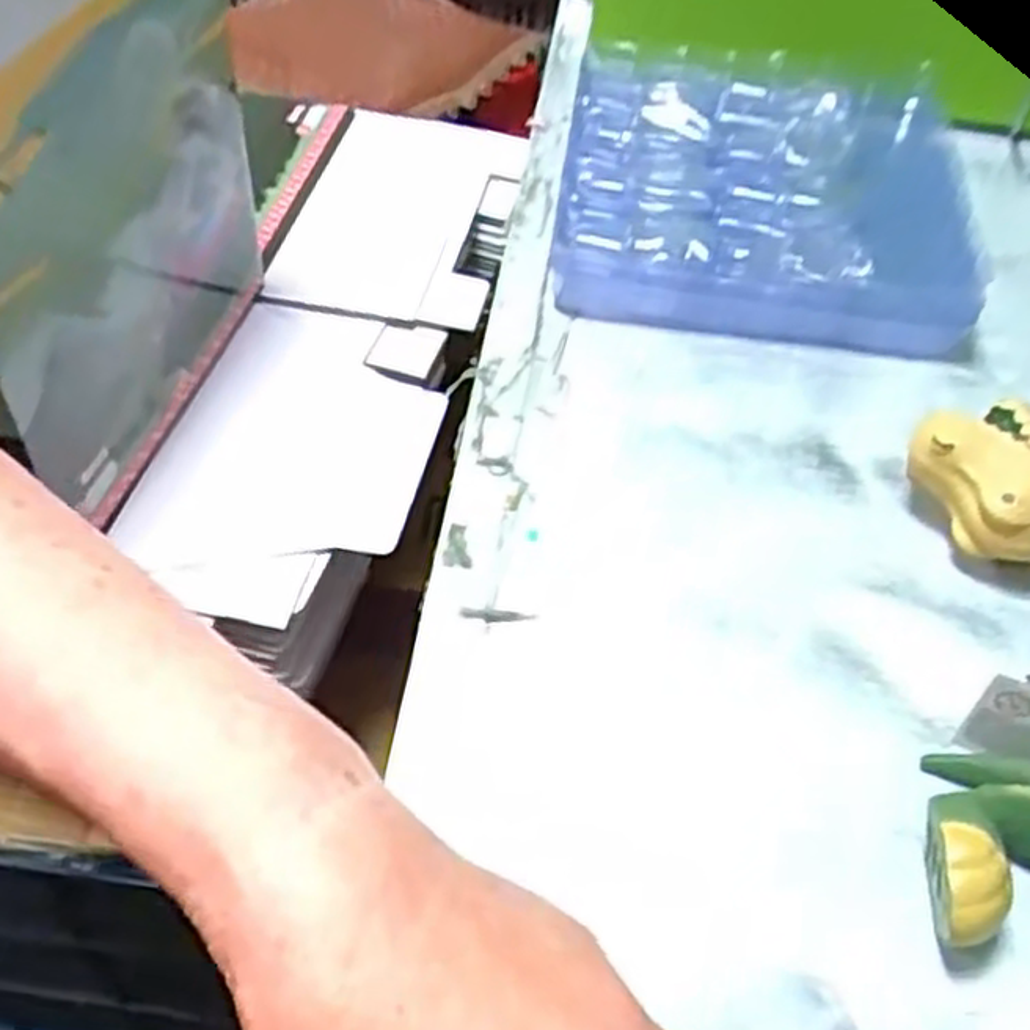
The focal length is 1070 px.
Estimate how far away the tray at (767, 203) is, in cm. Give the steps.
Opposite edges: (558, 200), (981, 252)
True size ~ 23.5 cm
Apparent size = sqrt((981 - 558)**2 + (252 - 200)**2) = 426 px
Distance from the camera = focal length * true size / apparent size = 1070 * 23.5 / 426 = 59.0 cm
